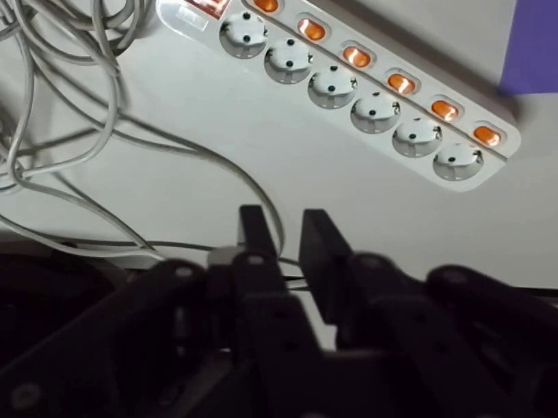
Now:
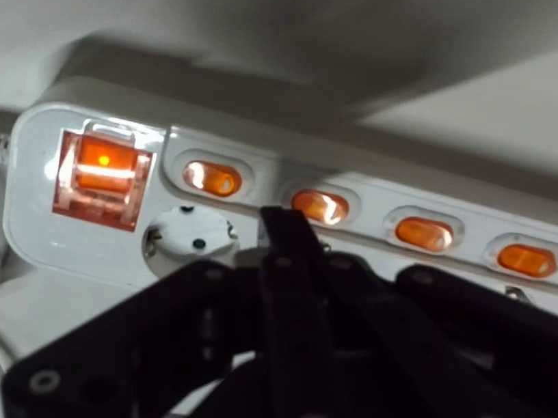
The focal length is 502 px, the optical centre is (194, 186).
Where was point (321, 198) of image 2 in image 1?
[313, 25]
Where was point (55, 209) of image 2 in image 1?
out of view
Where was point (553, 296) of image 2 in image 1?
[410, 108]
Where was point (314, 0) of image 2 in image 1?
out of view
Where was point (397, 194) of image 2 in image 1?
[349, 34]
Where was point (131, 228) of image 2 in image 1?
[218, 17]
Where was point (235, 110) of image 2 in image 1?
out of view
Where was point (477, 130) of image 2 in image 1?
[407, 15]
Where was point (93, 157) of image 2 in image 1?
out of view
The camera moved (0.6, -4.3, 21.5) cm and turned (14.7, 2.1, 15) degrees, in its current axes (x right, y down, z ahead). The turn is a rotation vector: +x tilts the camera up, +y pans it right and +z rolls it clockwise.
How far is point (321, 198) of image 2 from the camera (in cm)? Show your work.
Match in image 1: (313, 25)
Lens distortion: small
Without the rotation = (313, 25) rotated by (-14.7, -2.1, -15) degrees = (261, 137)
Shift in y = 137 − 198 = -61 px
Pixels from centre = 137 − 186 = -49 px
Depth = (focal length × move down − pixels from centre × move ahead) / shift = (502 × (-4.3) − (-49) × 21.5) / (-61) = (-2158.6 − (-1053.5)) / (-61) = -1105.1 / (-61) = 18.1 cm
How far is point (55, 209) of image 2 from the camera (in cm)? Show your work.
Match in image 1: out of view, so can't triangulate
Depth by eye ≈ 18.7 cm
